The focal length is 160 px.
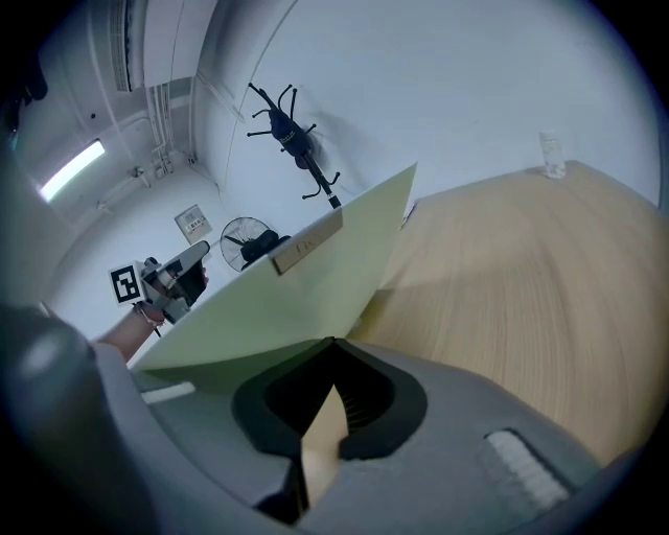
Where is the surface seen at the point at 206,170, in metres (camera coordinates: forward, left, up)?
(2.072, 2.243, 1.558)

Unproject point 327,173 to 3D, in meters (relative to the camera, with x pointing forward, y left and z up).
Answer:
(0.937, 0.051, 0.553)

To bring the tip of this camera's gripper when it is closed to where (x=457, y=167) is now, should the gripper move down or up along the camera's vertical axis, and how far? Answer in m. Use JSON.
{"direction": "up", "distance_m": 0.443}

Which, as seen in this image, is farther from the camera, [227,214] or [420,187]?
[227,214]

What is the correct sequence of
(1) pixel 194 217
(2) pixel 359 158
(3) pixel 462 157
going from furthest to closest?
(1) pixel 194 217
(2) pixel 359 158
(3) pixel 462 157

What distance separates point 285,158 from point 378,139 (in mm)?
732

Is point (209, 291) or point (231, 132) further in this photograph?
point (209, 291)

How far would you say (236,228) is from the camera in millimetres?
1738

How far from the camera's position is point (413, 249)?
0.390m

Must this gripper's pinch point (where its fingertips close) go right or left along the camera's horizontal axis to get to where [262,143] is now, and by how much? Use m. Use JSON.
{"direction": "left", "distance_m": 0.589}

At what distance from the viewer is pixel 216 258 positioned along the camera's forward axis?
2.253 meters

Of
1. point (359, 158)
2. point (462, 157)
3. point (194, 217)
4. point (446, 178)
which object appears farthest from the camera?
point (194, 217)

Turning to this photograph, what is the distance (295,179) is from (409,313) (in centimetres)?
121.4

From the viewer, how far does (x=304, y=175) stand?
104.3cm

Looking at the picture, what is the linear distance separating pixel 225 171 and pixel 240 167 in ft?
1.815

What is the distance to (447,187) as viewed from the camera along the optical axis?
0.586m

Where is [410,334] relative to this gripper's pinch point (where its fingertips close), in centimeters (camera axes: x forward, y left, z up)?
(10.1, -11.7, -5.7)

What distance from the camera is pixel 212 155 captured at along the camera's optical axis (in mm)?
1653

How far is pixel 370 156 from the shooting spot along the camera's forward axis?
71.3 centimetres

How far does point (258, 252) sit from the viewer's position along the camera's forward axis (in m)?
1.236

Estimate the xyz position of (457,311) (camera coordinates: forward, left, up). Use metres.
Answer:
(0.189, -0.176, -0.074)

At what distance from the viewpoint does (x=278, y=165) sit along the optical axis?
1.132 m

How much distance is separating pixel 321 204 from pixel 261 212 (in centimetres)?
103.8

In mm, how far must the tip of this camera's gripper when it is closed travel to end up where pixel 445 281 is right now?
246

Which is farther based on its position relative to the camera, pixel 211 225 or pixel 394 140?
pixel 211 225

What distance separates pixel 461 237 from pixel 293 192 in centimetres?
124.3

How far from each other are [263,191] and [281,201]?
11.32 inches
